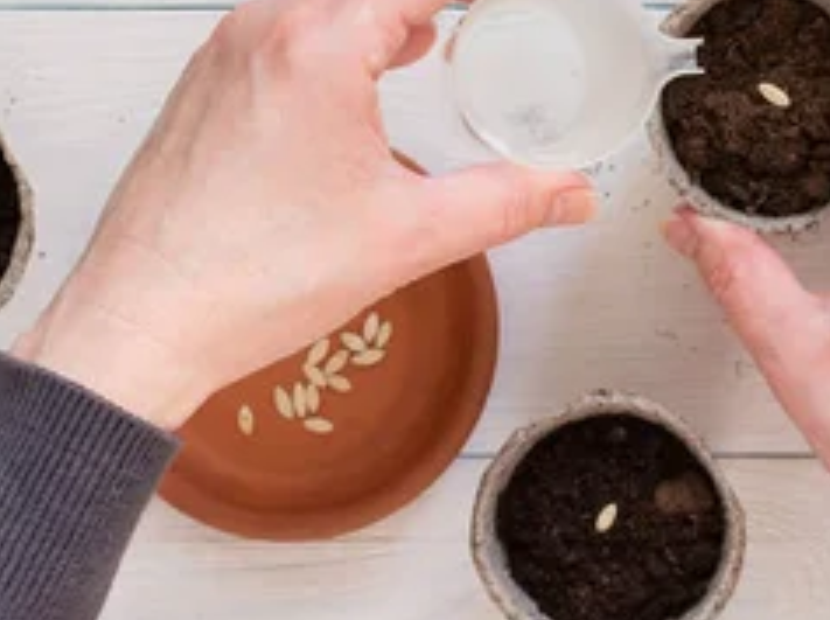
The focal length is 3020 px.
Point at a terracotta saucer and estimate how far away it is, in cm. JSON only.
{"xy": [344, 418], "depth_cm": 83.0}
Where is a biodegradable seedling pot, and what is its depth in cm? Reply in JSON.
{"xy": [527, 604], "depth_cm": 78.3}
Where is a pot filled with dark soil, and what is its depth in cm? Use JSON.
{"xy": [607, 530], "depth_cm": 79.9}
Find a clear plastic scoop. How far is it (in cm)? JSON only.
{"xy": [562, 64], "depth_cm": 78.1}
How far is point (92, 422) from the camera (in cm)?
71.4
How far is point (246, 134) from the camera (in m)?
0.724
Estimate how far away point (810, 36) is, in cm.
80.8
